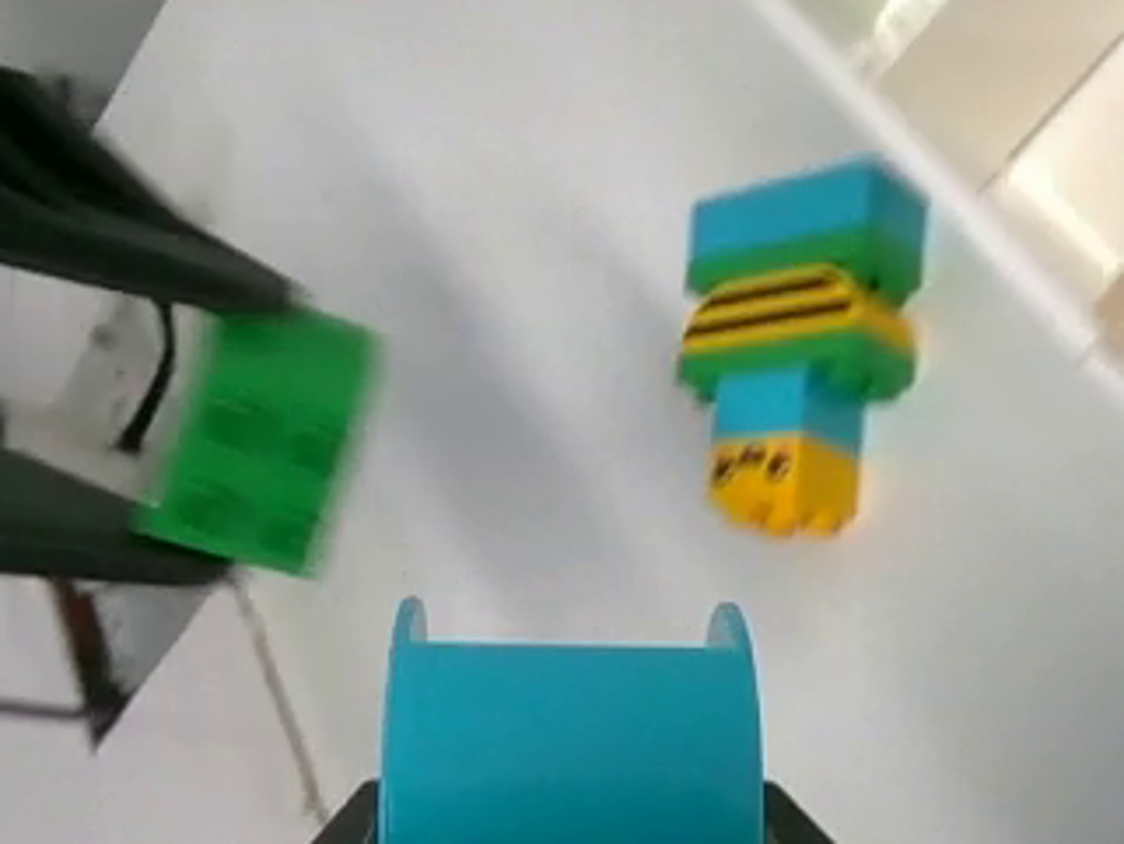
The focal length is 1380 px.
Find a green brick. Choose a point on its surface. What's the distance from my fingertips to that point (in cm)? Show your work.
Where the fingertips would meet: pixel (570, 816), depth ≈ 14.9 cm
Green brick: pixel (257, 467), depth ≈ 24.7 cm
Ahead = object depth - fingertip depth = 24.7 - 14.9 = 9.8 cm
Right of the fingertips ≈ -5.8 cm
Down from the fingertips ≈ -4.8 cm
Distance = √(ahead² + right² + down²) = √(9.8² + (-5.8)² + (-4.8)²) = 12.4 cm
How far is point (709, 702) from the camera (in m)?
0.119
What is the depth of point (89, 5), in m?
0.841
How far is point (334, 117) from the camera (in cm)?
62.3
